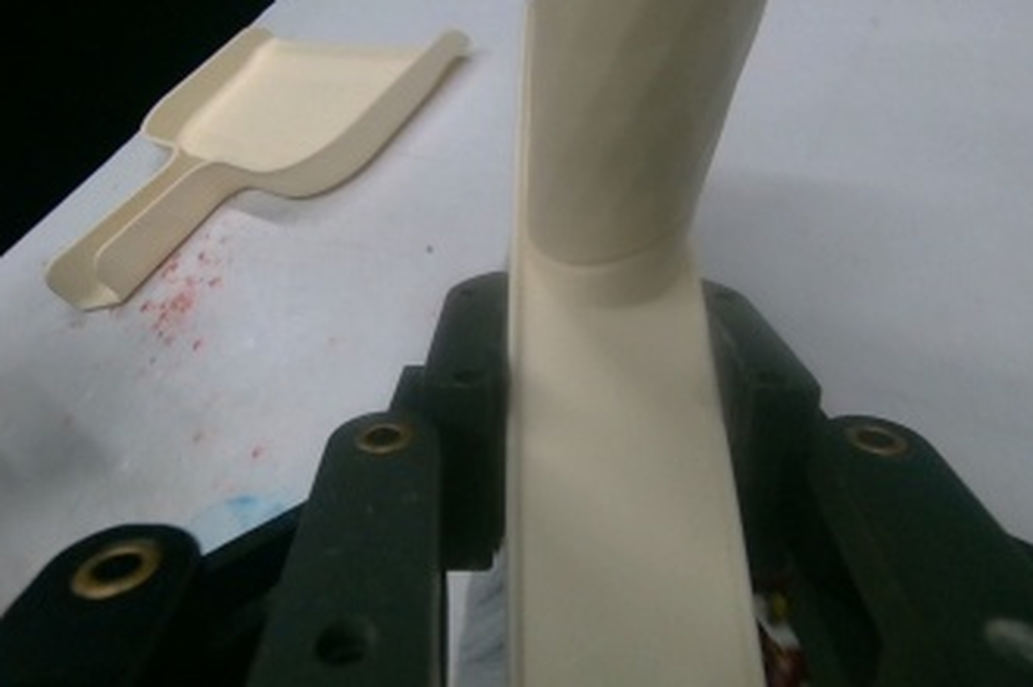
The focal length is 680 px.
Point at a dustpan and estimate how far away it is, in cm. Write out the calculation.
Position in the image: (276, 120)
Endpoints: (67, 298), (362, 47)
Span in the image = √((362 - 67)² + (298 - 47)²) = 387 px
Physical span ≈ 18.0 cm
Depth = focal length · physical span / span in the image = 680 · 18.0 / 387 = 31.6 cm
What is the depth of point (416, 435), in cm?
7.5
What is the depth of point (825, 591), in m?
0.070
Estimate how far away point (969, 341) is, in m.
0.141
